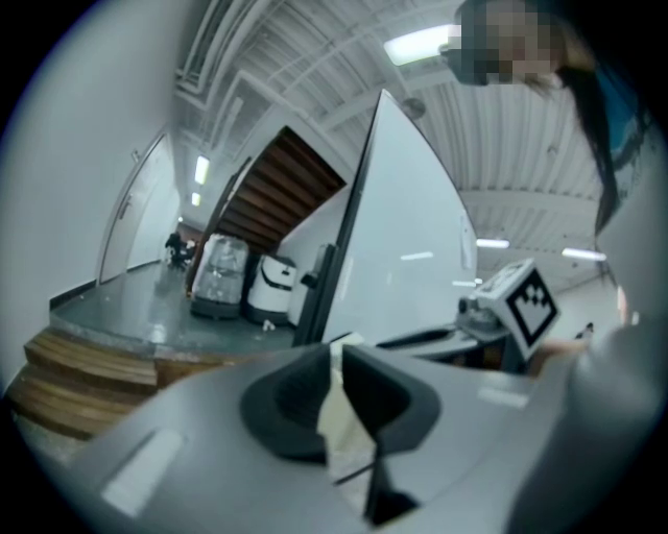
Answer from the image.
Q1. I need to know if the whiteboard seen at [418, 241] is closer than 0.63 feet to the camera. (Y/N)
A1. N

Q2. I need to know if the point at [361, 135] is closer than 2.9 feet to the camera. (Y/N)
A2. N

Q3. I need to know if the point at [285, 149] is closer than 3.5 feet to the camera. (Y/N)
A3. N

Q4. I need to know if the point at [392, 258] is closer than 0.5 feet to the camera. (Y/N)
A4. N

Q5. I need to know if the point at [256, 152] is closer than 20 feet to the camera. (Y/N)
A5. Y

